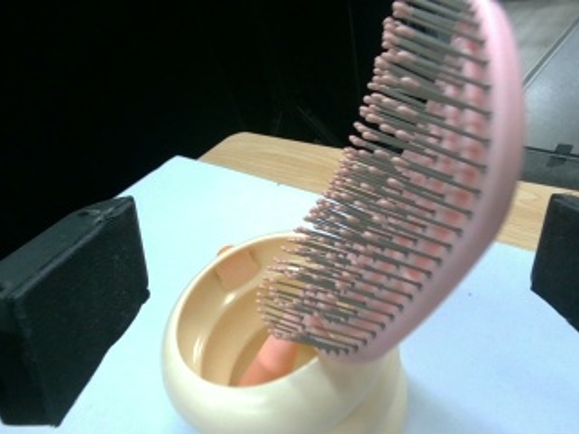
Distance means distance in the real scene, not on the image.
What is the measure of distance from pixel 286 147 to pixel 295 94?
87.1cm

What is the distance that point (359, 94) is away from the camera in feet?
4.248

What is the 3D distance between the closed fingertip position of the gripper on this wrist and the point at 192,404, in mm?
92

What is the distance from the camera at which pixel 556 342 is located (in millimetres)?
214

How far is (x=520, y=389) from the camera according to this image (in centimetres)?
20.2

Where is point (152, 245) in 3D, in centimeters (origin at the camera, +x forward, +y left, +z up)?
(40.1, 13.6, -2.8)

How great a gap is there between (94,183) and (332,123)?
30.46 inches

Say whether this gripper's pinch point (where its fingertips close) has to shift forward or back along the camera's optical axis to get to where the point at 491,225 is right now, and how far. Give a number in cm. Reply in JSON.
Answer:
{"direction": "back", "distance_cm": 3.2}

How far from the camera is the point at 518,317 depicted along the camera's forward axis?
23.3 cm

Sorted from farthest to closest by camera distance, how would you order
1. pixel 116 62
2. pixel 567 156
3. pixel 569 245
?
1. pixel 567 156
2. pixel 116 62
3. pixel 569 245

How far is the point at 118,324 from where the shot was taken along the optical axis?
81 millimetres

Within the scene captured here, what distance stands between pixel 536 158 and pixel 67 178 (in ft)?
5.084

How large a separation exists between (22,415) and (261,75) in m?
1.298

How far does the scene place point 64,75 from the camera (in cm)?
97.3

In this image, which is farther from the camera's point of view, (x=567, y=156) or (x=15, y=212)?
(x=567, y=156)

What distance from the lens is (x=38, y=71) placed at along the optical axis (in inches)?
37.08

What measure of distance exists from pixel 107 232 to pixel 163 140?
1160mm

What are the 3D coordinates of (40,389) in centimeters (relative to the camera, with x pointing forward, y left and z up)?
(6.3, 3.8, -2.7)

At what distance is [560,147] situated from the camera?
141.5 centimetres

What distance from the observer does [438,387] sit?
216 millimetres

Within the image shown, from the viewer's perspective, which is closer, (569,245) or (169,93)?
(569,245)

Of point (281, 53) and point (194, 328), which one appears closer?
point (194, 328)

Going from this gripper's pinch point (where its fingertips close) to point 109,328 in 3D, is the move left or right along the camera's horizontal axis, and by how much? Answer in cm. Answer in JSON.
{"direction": "left", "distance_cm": 5.0}

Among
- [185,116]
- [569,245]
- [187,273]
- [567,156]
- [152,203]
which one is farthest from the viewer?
[567,156]

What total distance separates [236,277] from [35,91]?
992 millimetres

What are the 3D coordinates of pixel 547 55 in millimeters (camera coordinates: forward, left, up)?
(1980, -1356, 853)

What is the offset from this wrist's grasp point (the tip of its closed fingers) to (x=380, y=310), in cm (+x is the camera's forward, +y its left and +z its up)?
(-2.4, -0.6, -1.5)
